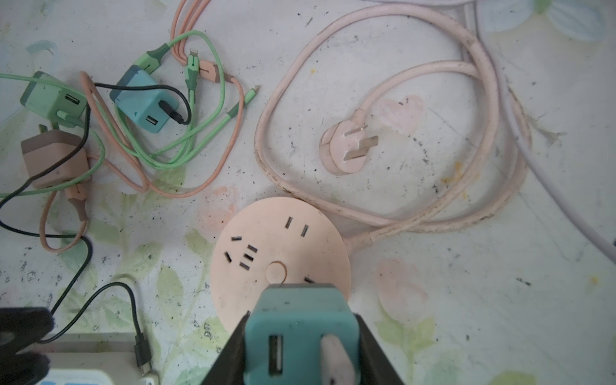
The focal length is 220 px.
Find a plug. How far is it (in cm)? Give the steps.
Pixel: (52, 102)
Endpoints: (47, 119), (58, 87)
Apparent size = √((58 - 47)² + (119 - 87)²) = 34 px
Actual size ≈ 3.3 cm
Distance from the camera = focal length × actual size / apparent size = 220 × 3.3 / 34 = 21.4 cm
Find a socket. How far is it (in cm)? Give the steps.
Pixel: (281, 243)
Endpoints: (210, 276), (342, 239)
Apparent size = √((342 - 210)² + (276 - 239)²) = 137 px
Actual size ≈ 9.8 cm
Distance from the camera = focal length × actual size / apparent size = 220 × 9.8 / 137 = 15.7 cm
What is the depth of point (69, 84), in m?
0.26
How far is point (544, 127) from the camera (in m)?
0.15
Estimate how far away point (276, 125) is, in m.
0.20
